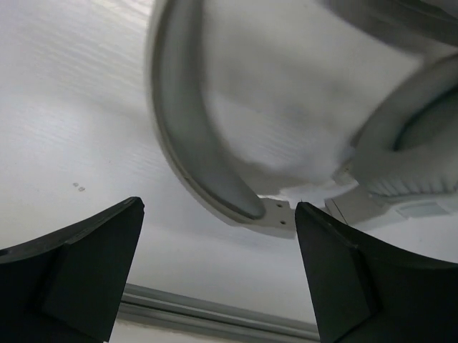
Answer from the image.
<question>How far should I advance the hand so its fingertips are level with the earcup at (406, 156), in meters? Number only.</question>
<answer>0.026</answer>
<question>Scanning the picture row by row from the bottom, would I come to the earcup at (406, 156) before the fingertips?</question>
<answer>no</answer>
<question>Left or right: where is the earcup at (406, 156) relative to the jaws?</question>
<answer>right</answer>
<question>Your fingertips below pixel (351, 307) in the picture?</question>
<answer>no</answer>
